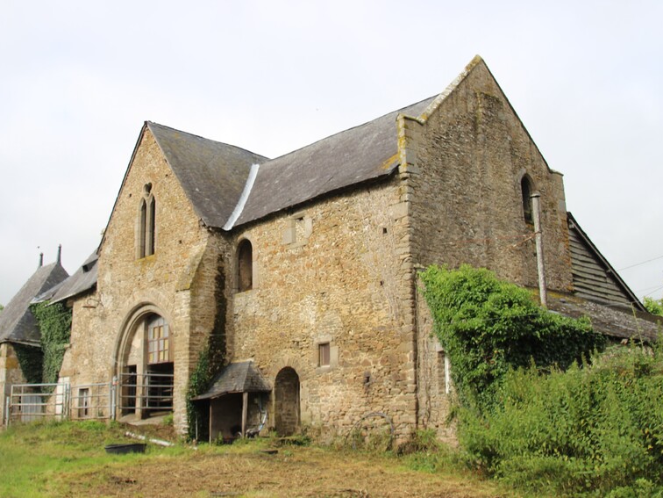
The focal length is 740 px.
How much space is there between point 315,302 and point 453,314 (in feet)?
15.1

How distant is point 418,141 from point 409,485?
8541mm

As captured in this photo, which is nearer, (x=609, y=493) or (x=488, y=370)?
(x=609, y=493)

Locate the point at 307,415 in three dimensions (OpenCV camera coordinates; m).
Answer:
(-0.60, 4.12, 18.51)

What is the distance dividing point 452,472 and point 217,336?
9.31 metres

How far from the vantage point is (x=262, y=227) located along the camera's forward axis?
2089 cm

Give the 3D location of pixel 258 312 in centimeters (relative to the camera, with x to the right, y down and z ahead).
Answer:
(-201, 174, 2050)

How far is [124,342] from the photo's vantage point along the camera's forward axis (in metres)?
23.9

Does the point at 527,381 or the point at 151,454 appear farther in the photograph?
the point at 151,454

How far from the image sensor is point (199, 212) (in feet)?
71.4

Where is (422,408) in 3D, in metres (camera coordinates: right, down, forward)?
(1.94, 3.42, 15.95)

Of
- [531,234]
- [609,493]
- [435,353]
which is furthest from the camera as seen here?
[531,234]

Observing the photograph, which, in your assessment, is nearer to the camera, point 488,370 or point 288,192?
point 488,370

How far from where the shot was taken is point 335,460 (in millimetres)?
15805

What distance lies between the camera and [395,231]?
56.5 feet

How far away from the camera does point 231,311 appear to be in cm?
2138

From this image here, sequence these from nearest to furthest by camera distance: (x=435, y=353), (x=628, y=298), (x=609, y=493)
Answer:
(x=609, y=493), (x=435, y=353), (x=628, y=298)

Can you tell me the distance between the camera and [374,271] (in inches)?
687

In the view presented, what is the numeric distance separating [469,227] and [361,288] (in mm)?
3293

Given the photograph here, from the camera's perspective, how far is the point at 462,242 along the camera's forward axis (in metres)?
18.4

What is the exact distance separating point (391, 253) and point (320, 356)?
336 cm

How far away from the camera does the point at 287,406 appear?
19666 millimetres

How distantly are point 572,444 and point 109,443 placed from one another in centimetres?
1211
